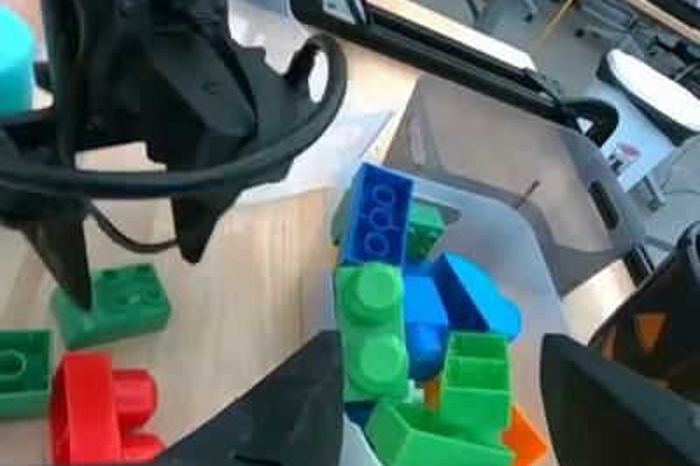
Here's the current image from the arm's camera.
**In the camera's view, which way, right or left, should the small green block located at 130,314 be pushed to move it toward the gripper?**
right

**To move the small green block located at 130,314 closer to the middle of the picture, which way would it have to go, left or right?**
right

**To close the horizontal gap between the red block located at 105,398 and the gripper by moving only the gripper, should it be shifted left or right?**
left

